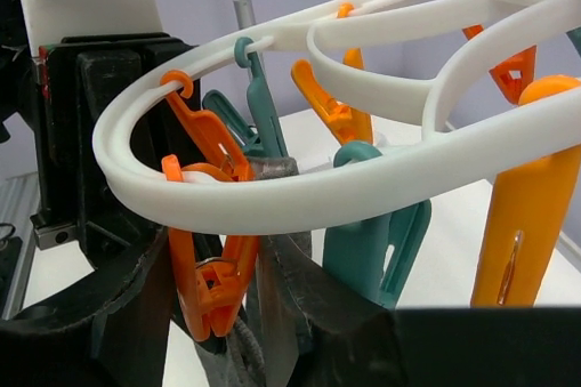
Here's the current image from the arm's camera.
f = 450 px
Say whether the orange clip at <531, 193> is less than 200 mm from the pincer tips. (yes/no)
yes
